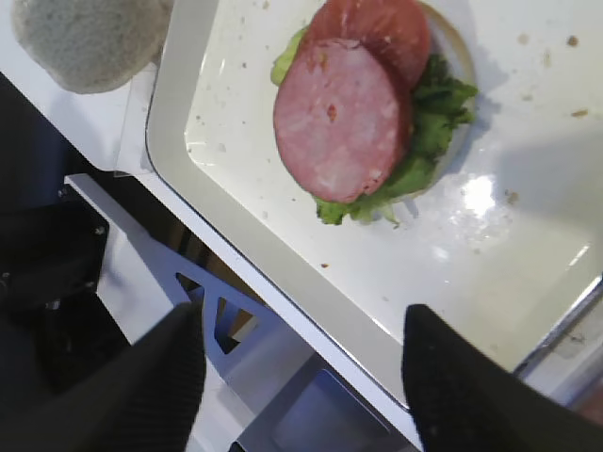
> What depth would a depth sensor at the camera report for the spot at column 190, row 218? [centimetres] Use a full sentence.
The camera is 33.5 centimeters from the spot at column 190, row 218.
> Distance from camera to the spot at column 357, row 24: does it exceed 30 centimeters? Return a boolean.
False
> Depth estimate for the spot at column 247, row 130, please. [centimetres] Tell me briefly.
Roughly 27.9 centimeters.
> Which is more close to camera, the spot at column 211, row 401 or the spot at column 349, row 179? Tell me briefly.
Should be the spot at column 349, row 179.
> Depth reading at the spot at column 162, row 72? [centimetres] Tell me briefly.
The depth is 28.3 centimeters.
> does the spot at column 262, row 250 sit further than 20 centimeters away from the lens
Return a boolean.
True
